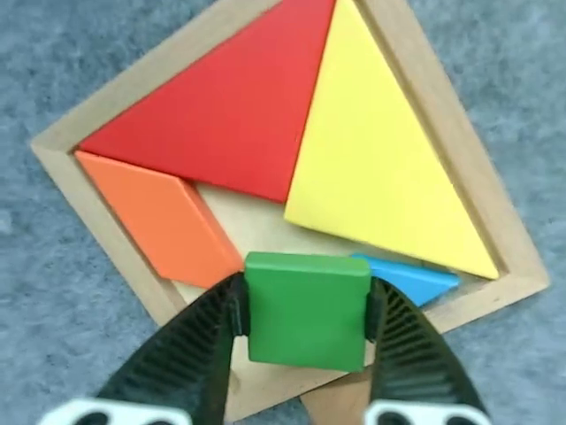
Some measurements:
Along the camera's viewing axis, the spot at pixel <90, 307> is 15.2 centimetres out.
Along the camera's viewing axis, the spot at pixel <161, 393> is 7.9 centimetres out.
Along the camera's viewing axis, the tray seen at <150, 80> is 12.1 centimetres out.
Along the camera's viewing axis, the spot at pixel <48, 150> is 13.0 centimetres out.
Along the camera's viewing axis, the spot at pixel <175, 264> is 13.4 centimetres out.
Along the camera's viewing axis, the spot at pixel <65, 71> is 13.1 centimetres out.
